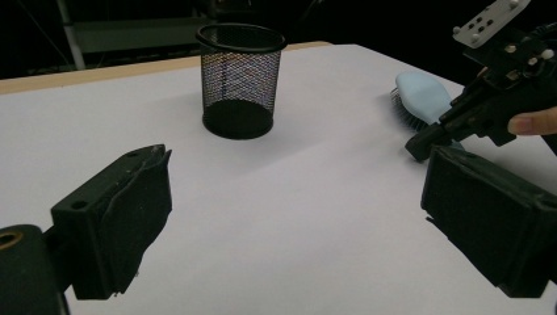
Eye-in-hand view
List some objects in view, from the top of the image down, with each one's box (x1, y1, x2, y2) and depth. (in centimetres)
- black mesh pen holder: [196, 22, 286, 139], 25.8 cm
- light blue hairbrush: [390, 71, 452, 133], 36.4 cm

